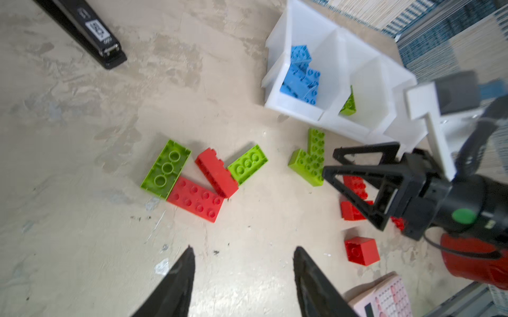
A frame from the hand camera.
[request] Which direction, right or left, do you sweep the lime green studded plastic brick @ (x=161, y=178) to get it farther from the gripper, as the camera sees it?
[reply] left
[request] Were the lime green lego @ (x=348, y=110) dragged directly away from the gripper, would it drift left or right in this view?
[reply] right
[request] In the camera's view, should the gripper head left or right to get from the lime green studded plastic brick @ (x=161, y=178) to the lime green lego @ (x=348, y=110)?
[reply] right
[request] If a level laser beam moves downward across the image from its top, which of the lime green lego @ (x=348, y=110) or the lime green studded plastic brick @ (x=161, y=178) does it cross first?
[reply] the lime green lego
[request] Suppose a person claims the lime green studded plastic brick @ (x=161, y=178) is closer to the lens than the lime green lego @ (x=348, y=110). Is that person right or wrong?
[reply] right
